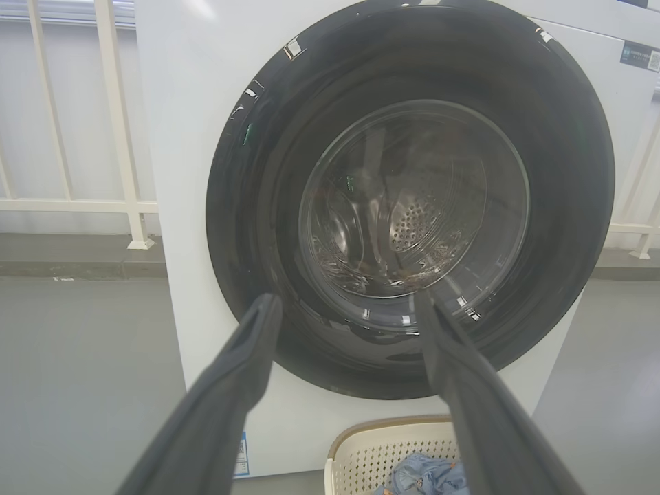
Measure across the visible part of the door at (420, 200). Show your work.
Physical size ~ 46.1 cm
Edges: (207, 200), (610, 200)
Size in pixels = 610 - 207 = 403 px
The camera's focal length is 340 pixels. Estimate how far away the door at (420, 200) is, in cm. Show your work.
Depth = focal length * physical size / size in pixels = 340 * 46.1 / 403 = 38.9 cm
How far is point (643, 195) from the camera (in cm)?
154.0
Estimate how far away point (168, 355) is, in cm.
83.6
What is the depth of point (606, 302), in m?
1.32
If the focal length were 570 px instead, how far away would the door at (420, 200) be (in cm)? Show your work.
Depth = focal length * physical size / size in pixels = 570 * 46.1 / 403 = 65.2 cm
